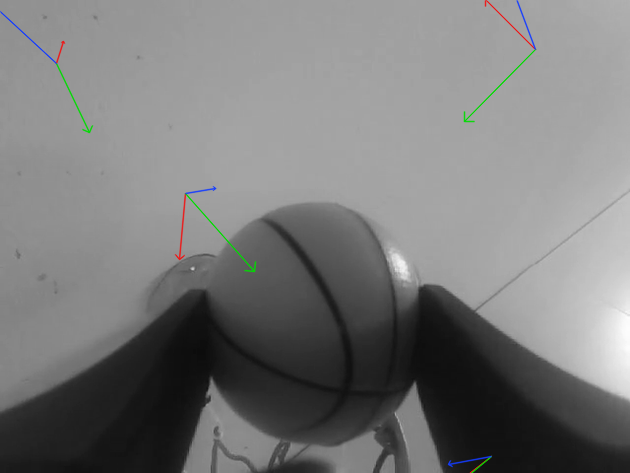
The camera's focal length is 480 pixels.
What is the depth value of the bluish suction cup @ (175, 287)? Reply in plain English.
The distance from the camera to the bluish suction cup @ (175, 287) is 20.7 cm.
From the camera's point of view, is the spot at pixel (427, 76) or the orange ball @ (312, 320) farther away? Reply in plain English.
Of the two, the orange ball @ (312, 320) and the spot at pixel (427, 76), the farther is the spot at pixel (427, 76).
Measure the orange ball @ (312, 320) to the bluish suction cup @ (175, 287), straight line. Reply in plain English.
Between the orange ball @ (312, 320) and the bluish suction cup @ (175, 287), the distance is 11.9 cm.
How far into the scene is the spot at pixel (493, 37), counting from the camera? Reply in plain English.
The distance between the lens and the spot at pixel (493, 37) is 27.9 cm.
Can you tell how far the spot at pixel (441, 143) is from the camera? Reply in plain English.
The spot at pixel (441, 143) is at a depth of 29.9 cm.
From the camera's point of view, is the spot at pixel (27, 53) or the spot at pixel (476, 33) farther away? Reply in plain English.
Measured from the camera, the farther of the spot at pixel (476, 33) and the spot at pixel (27, 53) is the spot at pixel (476, 33).
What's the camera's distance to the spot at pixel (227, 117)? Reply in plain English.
The depth of the spot at pixel (227, 117) is 18.0 cm.
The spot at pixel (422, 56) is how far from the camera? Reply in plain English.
From where the picture was taken, the spot at pixel (422, 56) is about 24.2 cm away.
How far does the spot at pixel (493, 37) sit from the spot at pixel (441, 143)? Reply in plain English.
The straight-line distance between the spot at pixel (441, 143) and the spot at pixel (493, 37) is 6.5 cm.
